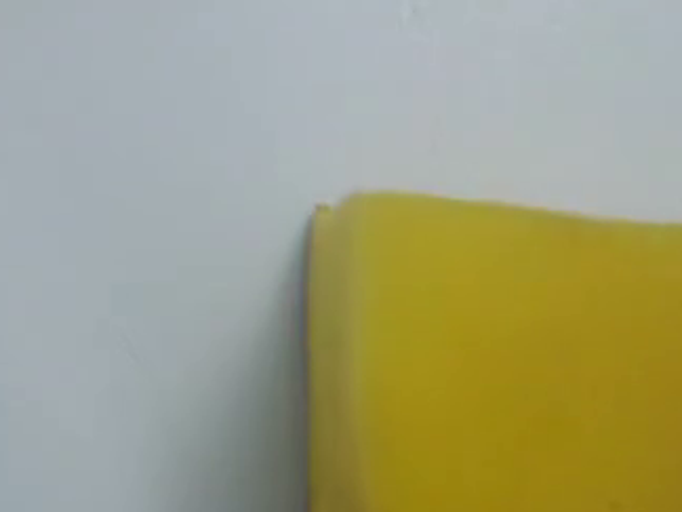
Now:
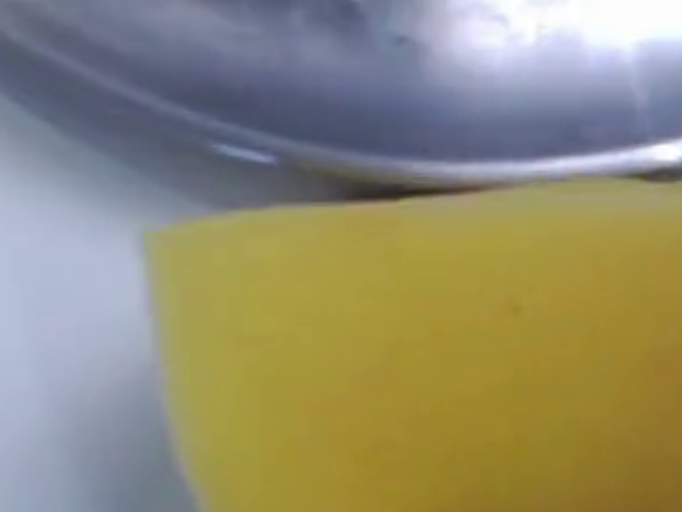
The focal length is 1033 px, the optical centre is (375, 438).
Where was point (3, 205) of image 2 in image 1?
out of view
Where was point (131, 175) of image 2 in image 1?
out of view
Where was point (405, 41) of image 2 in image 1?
out of view
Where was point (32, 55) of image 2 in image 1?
out of view
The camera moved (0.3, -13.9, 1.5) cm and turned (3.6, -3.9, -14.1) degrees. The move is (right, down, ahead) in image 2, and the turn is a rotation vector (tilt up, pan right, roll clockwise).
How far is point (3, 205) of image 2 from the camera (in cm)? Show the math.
In image 1: out of view, so can't triangulate
Depth by eye ≈ 15.3 cm
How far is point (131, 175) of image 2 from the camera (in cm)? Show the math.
In image 1: out of view, so can't triangulate
Depth by eye ≈ 15.3 cm
